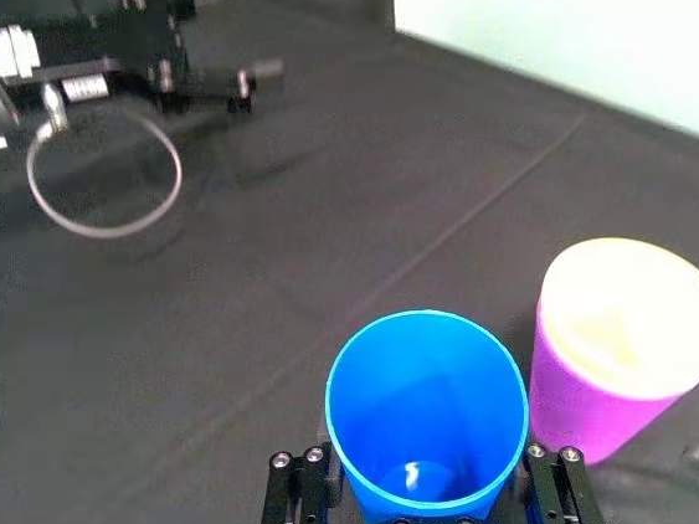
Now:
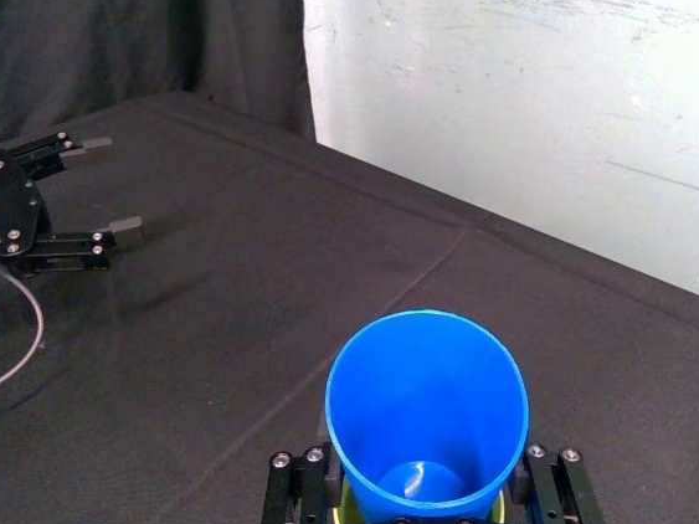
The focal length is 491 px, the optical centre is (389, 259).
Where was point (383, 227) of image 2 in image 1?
[494, 110]
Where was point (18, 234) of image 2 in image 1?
[169, 68]
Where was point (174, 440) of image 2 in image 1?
[310, 290]
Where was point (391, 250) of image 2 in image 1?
[506, 131]
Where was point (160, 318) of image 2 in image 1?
[278, 185]
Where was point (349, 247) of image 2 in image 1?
[461, 127]
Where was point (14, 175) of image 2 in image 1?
[157, 15]
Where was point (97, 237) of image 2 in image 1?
[242, 78]
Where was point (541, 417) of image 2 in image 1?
hidden
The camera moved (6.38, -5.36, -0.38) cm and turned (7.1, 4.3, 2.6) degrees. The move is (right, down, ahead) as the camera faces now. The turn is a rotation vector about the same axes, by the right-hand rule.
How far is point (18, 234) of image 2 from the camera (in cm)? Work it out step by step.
Match in image 1: (169, 68)
Lens distortion: small
Without the rotation = (169, 68) rotated by (-7.1, -4.3, -2.6) degrees = (126, 140)
Shift in x = 126 - 18 = 108 px
Pixels from centre = 126 - 389 = -263 px
Depth = (focal length · move right - pixels from centre · move ahead) / shift = (491 · 6.38 - (-263) · (-0.38)) / 108 = (3132.58 - 99.94) / 108 = 3032.64 / 108 = 28.1 cm
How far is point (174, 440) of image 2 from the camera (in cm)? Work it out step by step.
Match in image 1: (310, 290)
Lens distortion: small
Without the rotation = (310, 290) rotated by (-7.1, -4.3, -2.6) degrees = (273, 357)
Shift in x = 273 - 174 = 99 px
Pixels from centre = 273 - 389 = -116 px
Depth = (focal length · move right - pixels from centre · move ahead) / shift = (491 · 6.38 - (-116) · (-0.38)) / 99 = (3132.58 - 44.08) / 99 = 3088.5 / 99 = 31.2 cm
